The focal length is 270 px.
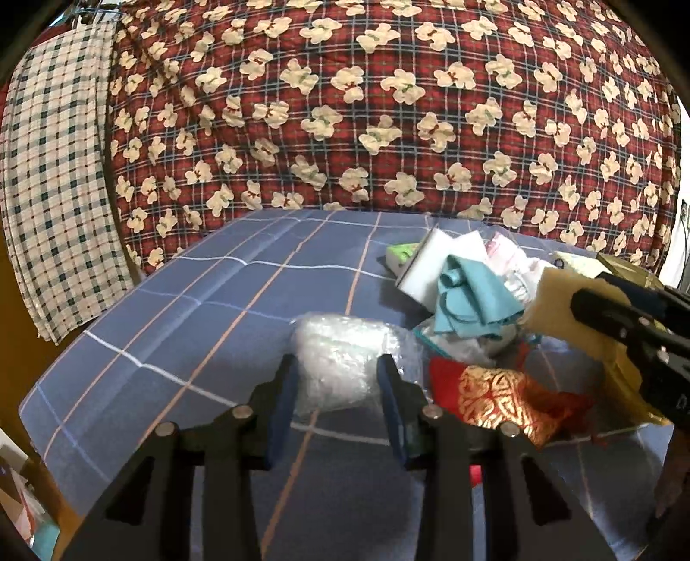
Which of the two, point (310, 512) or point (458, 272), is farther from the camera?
point (458, 272)

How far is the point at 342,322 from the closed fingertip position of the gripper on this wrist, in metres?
0.022

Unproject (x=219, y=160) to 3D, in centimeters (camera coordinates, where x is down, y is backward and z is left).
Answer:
(-31.4, -51.2, 27.5)

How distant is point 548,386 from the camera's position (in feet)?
0.470

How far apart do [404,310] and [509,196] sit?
40.7cm

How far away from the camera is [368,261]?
309 mm

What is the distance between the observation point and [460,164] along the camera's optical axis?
410 mm

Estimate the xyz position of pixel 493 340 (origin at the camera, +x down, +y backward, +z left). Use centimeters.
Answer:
(2.9, -14.5, -9.9)

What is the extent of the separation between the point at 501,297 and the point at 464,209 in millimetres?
395

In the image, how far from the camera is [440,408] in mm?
78

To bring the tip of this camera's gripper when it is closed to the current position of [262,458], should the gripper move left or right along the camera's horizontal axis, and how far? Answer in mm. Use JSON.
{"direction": "left", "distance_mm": 21}

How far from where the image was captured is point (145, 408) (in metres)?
0.130

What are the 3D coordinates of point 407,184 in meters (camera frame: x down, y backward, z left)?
(-0.210, -0.457, -0.133)

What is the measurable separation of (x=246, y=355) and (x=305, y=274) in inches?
5.01

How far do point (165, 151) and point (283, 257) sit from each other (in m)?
0.522

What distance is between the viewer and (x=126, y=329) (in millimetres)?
197

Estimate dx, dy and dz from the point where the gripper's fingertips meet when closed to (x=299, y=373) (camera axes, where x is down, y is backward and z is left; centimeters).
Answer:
(0.1, 1.6, 1.7)

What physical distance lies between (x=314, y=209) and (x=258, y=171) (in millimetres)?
155

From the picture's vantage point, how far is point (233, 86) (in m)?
0.378

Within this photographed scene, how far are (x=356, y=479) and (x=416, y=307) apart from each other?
162 millimetres

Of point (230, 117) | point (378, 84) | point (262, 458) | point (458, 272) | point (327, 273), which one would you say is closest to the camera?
point (262, 458)

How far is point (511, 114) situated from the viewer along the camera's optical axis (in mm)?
323

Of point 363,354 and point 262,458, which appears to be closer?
point 262,458

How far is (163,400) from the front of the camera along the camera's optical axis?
0.456 feet

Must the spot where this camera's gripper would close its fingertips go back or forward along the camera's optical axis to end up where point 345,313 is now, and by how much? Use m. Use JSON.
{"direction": "forward", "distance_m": 0.095}

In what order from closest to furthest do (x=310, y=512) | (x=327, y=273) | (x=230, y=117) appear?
1. (x=310, y=512)
2. (x=327, y=273)
3. (x=230, y=117)

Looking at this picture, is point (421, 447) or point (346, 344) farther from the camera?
point (346, 344)
